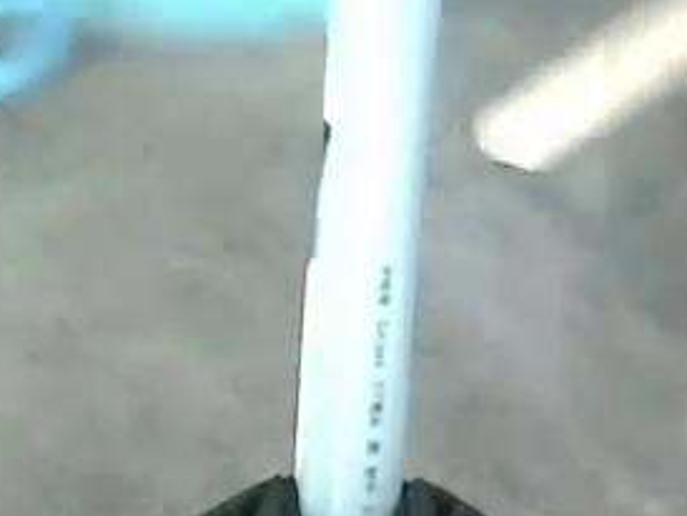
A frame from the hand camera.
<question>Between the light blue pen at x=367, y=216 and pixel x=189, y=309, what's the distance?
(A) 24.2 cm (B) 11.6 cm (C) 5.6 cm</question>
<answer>(B)</answer>
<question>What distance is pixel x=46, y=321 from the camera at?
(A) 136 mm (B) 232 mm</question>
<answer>(B)</answer>
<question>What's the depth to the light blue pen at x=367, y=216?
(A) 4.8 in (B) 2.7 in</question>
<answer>(A)</answer>
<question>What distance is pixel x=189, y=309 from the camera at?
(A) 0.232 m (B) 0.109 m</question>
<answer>(A)</answer>
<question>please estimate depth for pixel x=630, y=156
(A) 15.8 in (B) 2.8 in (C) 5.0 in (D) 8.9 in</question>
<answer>(D)</answer>
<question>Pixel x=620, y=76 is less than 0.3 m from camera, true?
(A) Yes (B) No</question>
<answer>(A)</answer>
